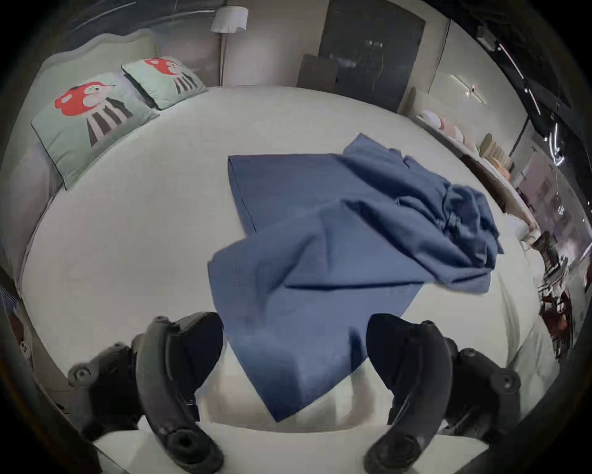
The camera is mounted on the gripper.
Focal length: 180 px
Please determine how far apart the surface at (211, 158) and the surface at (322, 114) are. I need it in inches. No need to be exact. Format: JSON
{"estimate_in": 16}
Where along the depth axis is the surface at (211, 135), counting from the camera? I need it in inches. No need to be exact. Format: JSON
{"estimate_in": 11}
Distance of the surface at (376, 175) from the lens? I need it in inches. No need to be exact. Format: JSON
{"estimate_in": 9}
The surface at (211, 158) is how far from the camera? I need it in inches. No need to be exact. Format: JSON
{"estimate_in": 9}
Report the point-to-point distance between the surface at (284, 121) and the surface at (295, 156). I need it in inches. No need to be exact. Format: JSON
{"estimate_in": 7}
